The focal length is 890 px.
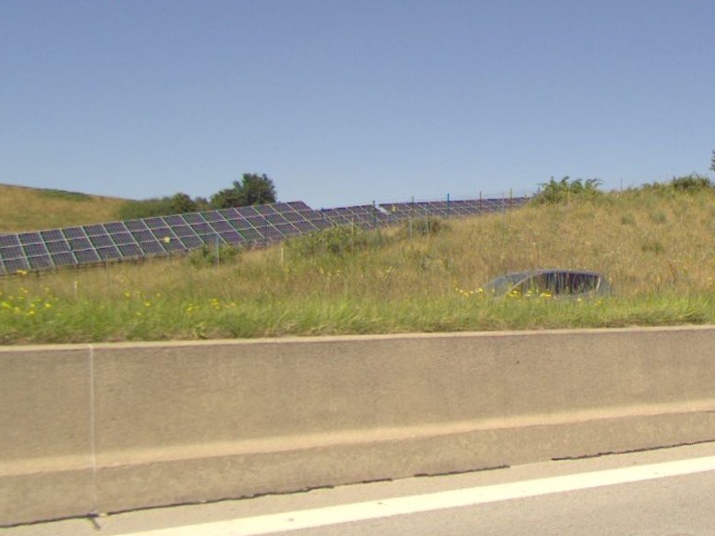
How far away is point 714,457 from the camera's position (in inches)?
250

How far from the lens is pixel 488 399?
6.46 m

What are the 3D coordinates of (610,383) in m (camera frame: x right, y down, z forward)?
(2.01, 0.88, 6.89)

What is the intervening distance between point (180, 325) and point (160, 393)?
51 cm

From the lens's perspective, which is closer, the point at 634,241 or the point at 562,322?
the point at 562,322

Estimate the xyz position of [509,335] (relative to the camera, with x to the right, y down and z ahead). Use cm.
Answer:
(113, 48, 658)

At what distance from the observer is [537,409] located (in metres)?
6.64

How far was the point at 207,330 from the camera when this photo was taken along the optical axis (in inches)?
231

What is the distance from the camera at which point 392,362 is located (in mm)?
6104

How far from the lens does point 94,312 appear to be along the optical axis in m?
5.97

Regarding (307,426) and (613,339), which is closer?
(307,426)

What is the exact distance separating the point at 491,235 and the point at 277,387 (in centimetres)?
3539

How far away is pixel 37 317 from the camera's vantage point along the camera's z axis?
562 cm

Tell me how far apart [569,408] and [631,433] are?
591 millimetres

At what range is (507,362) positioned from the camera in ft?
21.6

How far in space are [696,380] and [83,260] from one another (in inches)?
1521

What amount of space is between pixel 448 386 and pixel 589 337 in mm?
1305

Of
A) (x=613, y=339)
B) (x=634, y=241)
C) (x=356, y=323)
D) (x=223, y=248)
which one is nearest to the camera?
(x=356, y=323)

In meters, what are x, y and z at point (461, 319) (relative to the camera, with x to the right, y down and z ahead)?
(0.78, 0.37, 6.66)

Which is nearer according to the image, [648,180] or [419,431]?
[419,431]

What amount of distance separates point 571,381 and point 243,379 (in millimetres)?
2570

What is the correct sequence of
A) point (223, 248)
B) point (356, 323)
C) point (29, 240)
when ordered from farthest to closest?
1. point (29, 240)
2. point (223, 248)
3. point (356, 323)

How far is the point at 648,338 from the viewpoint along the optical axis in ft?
23.4
